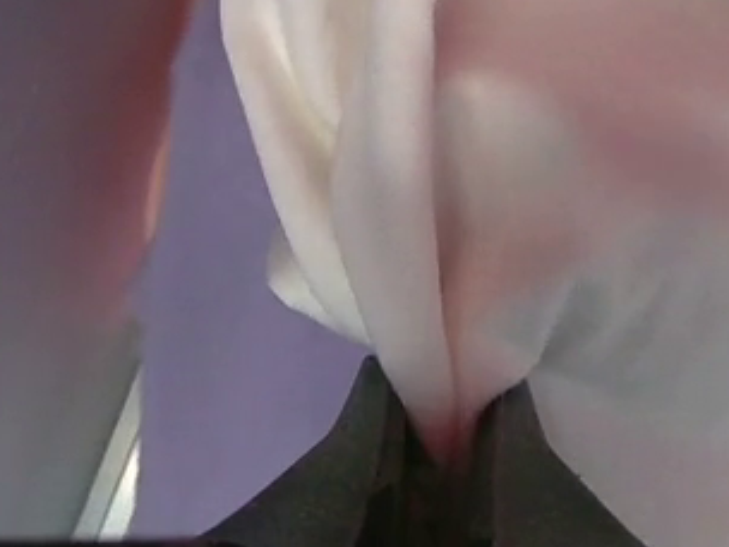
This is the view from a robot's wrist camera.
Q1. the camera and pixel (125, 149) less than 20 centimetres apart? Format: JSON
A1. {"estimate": false}

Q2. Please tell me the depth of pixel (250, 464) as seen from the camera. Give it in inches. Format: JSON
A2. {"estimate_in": 10.1}

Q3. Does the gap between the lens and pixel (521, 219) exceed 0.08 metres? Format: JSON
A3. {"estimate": true}

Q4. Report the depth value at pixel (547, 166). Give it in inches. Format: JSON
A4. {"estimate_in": 7.2}

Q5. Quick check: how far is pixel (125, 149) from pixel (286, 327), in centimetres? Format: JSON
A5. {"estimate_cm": 6.4}

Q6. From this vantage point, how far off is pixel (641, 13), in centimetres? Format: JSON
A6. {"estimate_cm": 19.3}

